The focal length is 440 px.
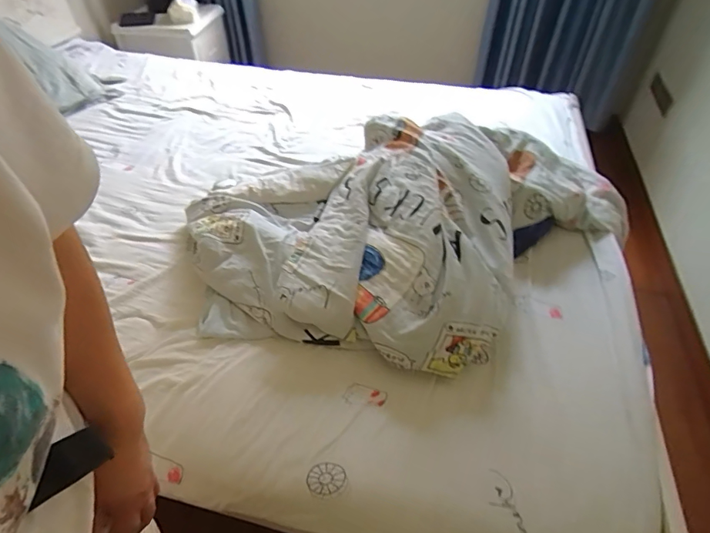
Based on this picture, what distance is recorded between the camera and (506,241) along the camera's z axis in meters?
0.883

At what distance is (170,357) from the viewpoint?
810mm

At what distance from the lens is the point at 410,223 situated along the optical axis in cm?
86.8

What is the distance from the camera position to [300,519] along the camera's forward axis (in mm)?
652

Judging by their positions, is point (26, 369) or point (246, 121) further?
point (246, 121)

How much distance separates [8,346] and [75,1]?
2.471 meters

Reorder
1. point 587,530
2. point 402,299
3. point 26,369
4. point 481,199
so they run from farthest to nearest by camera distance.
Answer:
point 481,199 > point 402,299 > point 587,530 > point 26,369

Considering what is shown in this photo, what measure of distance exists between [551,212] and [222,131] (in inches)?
41.05

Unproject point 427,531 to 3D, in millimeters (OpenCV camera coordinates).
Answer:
(103, 374, 622)

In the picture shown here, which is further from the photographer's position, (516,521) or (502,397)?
(502,397)

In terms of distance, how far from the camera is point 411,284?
0.800 m

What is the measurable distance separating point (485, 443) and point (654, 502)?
0.235 m

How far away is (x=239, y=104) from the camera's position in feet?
5.410

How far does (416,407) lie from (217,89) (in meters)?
1.482

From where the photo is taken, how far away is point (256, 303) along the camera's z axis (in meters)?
0.853

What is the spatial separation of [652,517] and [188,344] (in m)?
0.786

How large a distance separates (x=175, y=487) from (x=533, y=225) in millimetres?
876

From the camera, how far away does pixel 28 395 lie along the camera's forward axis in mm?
224

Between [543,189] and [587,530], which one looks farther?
[543,189]

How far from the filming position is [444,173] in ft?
3.270

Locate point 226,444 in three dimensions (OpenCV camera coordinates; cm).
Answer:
(-20.5, 28.3, 70.4)

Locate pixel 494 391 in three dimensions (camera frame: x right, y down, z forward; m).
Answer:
(0.237, 0.212, 0.747)

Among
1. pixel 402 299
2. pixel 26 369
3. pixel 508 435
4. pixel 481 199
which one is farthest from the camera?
pixel 481 199
